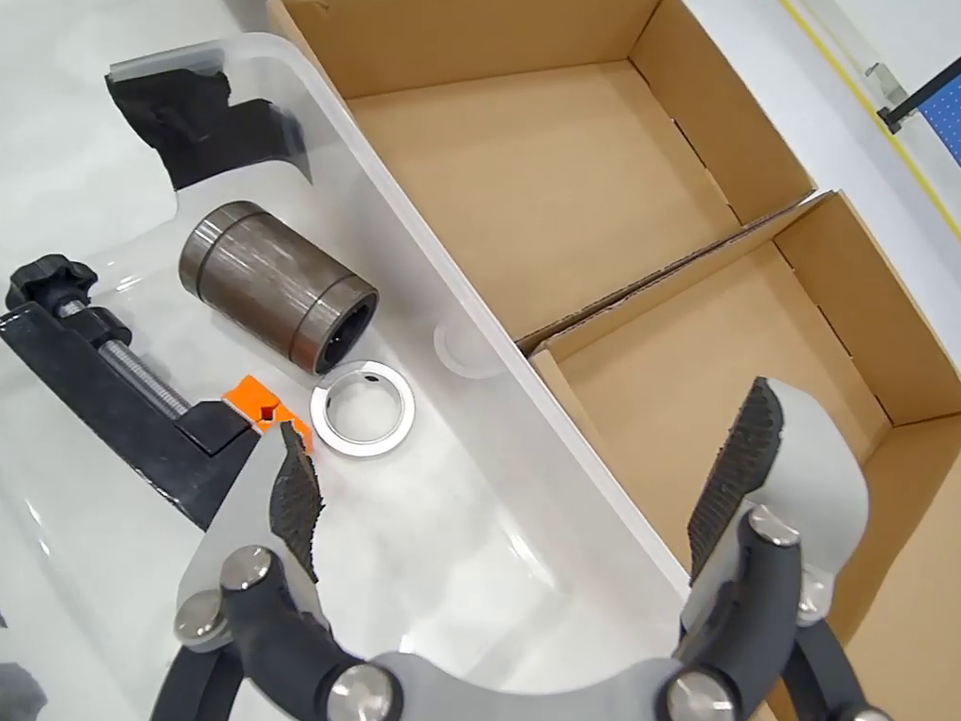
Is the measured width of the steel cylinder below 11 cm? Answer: yes
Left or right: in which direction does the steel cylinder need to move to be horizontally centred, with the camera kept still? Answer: right
